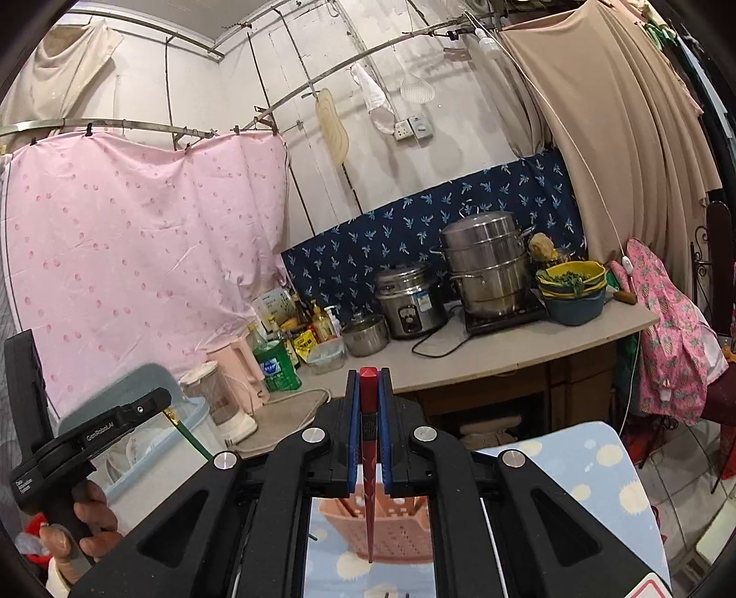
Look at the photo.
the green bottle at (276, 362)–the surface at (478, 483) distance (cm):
95.7
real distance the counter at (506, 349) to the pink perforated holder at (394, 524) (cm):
61.7
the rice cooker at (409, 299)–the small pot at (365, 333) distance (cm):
20.8
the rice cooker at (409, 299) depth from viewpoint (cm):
102.6
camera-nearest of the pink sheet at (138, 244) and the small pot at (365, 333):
pink sheet
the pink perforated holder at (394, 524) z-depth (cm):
27.0
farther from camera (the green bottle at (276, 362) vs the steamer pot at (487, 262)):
green bottle
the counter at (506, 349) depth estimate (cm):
74.9
